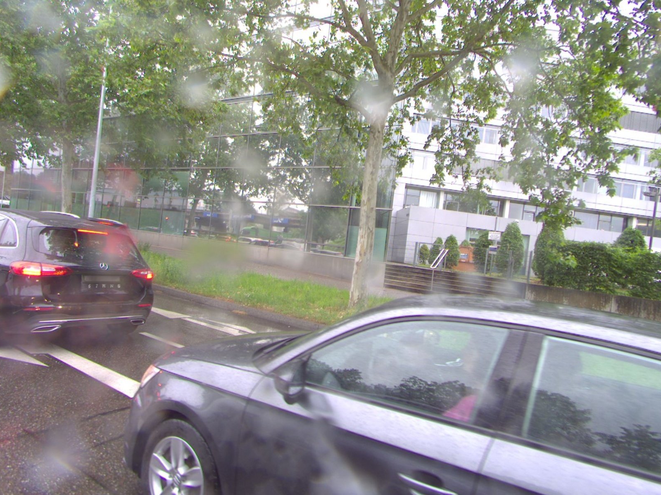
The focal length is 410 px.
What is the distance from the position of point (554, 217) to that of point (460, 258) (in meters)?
24.3

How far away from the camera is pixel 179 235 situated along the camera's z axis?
28195 mm

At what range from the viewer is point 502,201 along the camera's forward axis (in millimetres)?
45654

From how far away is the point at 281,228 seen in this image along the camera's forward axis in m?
23.1

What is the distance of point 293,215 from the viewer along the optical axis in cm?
2265

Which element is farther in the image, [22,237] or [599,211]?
[599,211]

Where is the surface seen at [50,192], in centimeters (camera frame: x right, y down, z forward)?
(-2570, -488, 3831)

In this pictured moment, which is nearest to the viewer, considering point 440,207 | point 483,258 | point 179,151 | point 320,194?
point 179,151

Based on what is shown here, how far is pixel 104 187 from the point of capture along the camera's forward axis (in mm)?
33415

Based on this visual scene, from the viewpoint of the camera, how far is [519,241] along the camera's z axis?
777 inches

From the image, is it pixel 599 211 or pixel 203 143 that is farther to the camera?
pixel 599 211

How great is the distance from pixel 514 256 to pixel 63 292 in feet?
63.0

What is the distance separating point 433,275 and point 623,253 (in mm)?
7088

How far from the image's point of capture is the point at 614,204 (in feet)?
146

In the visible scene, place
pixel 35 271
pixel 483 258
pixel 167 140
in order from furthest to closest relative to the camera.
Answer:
pixel 483 258 > pixel 167 140 > pixel 35 271

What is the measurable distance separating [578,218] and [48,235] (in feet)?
32.0

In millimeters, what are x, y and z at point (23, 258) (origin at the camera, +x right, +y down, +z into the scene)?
(-3335, 123, 4521)

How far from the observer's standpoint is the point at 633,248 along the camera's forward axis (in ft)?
54.9

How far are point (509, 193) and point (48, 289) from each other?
151 ft

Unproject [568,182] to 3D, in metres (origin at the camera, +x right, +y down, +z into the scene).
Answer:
(5.10, -1.33, 8.62)

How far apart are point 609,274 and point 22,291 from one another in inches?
667

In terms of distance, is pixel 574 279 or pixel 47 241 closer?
pixel 47 241

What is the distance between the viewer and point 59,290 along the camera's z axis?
4.69m
